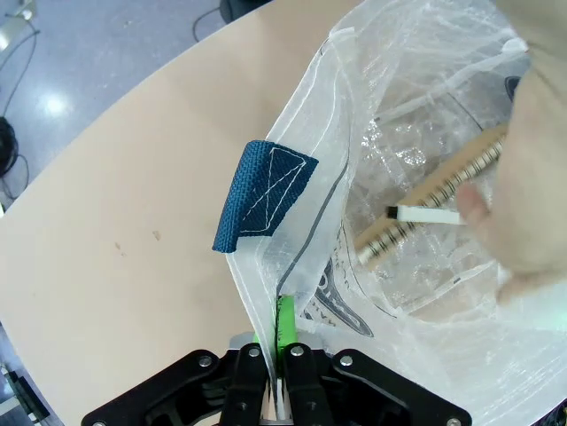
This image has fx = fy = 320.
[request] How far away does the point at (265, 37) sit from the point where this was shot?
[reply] Around 37.6 centimeters
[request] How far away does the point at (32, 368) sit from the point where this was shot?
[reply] Around 37.1 centimeters
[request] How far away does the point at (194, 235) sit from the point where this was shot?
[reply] Around 37.3 centimeters
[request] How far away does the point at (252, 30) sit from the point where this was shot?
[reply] Around 37.8 centimeters
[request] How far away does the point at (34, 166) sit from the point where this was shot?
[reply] Around 132.0 centimeters
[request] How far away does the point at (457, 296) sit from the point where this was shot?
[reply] Around 34.2 centimeters
